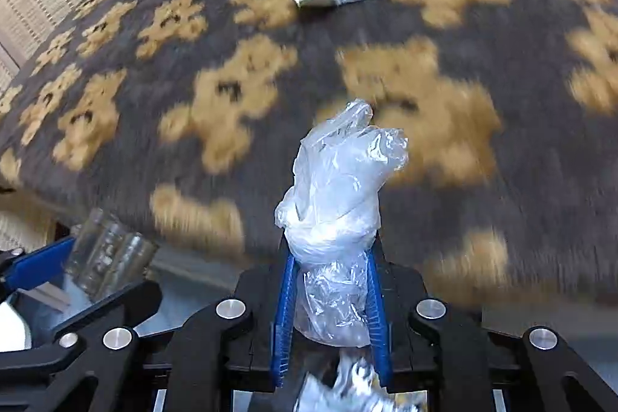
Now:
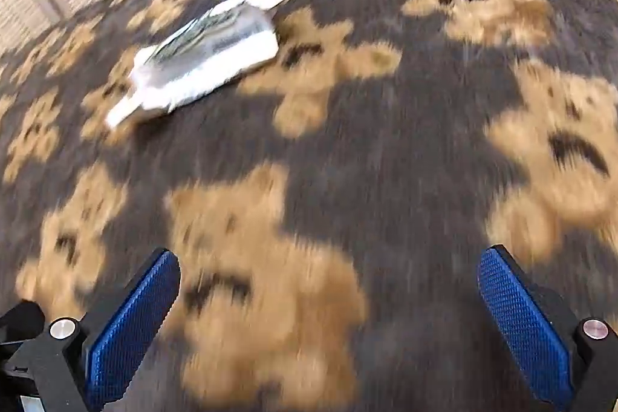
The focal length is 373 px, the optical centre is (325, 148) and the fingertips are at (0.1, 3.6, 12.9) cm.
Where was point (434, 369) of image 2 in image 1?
[546, 162]
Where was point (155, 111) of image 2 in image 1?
[328, 1]
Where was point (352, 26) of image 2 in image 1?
out of view
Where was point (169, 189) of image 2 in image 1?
[339, 51]
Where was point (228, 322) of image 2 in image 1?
[399, 126]
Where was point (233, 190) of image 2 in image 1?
[396, 52]
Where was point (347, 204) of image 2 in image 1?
[481, 67]
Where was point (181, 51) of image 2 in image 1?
out of view
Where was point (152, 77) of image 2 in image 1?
out of view
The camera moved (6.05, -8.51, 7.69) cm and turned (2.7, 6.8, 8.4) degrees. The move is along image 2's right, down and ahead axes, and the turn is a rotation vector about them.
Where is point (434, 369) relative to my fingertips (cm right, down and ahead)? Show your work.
In image 1: (546, 162)
Lens distortion: too large to triangulate
Depth ≈ 12.0 cm
Right of the camera ≈ 4.2 cm
Down from the camera ≈ 8.5 cm
Offset = (right, down, depth) - fingertips = (4.2, 8.5, 12.0) - (0.1, 3.6, 12.9) = (4.1, 4.9, -0.9) cm
Between the fingers? no
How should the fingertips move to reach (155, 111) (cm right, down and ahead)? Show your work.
In image 1: (328, 1)
Lens distortion: too large to triangulate
Depth ≈ 24.1 cm
Right of the camera ≈ -11.9 cm
Down from the camera ≈ -2.6 cm
Offset = (right, down, depth) - fingertips = (-11.9, -2.6, 24.1) - (0.1, 3.6, 12.9) = (-12.0, -6.2, 11.2) cm
Between the fingers? no
